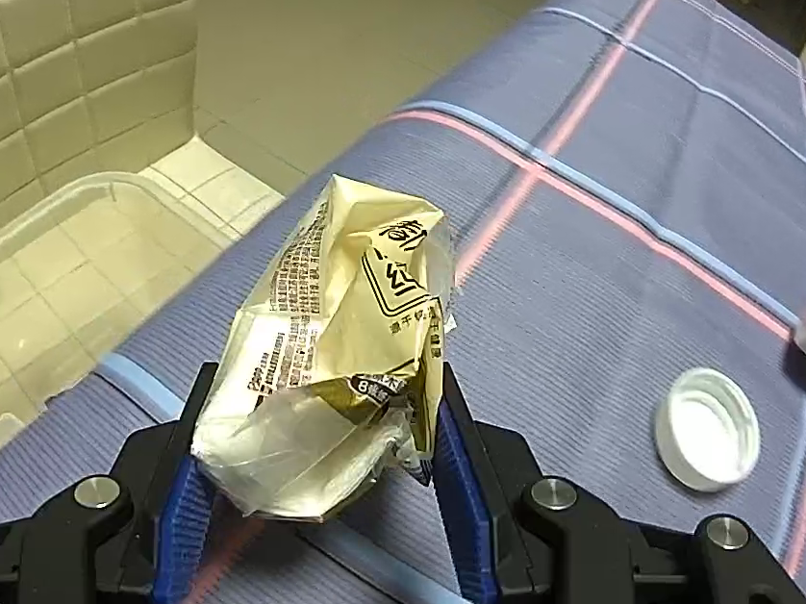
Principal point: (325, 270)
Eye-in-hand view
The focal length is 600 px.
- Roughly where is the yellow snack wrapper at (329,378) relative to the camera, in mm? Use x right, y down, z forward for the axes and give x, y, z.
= (1, 22, 95)
